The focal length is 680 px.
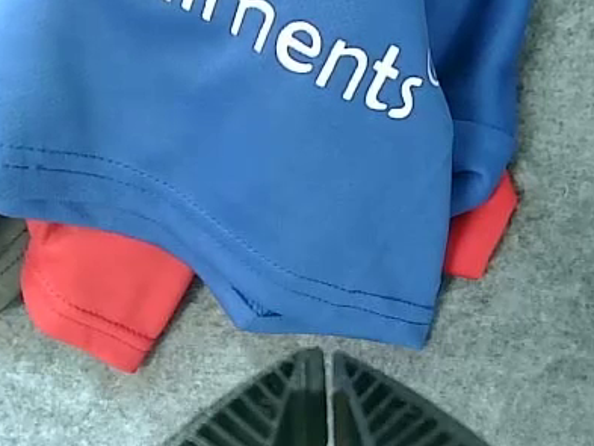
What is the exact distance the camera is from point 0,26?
0.689 ft

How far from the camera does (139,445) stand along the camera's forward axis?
28.7 cm

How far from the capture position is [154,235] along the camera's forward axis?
244mm

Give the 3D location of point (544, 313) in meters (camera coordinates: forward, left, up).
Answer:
(0.256, -0.096, -0.035)

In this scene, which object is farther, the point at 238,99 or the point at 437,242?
the point at 437,242

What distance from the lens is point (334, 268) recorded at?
0.735ft

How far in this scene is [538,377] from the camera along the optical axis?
25.3 cm

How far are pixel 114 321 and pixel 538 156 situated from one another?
17.9 centimetres

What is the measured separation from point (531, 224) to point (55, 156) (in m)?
0.173

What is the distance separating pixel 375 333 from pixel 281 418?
5.53 inches

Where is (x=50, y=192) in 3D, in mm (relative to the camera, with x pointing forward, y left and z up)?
(225, 77, 9)

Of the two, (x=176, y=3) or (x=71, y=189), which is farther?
(x=71, y=189)

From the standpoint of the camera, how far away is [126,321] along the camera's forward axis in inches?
10.73

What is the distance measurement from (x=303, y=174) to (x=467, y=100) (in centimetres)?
7.2

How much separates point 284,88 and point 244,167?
0.029m

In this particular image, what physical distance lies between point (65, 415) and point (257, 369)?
8.5 cm

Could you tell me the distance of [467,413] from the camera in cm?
25.7

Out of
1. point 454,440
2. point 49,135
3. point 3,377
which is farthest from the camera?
point 3,377

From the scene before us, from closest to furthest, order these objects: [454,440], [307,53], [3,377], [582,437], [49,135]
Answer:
[454,440] → [307,53] → [49,135] → [582,437] → [3,377]

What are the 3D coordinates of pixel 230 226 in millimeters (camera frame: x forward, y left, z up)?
(224, 21, -1)

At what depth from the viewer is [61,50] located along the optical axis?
209mm

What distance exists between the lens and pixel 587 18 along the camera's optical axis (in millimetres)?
271

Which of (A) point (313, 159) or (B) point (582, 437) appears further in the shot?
(B) point (582, 437)
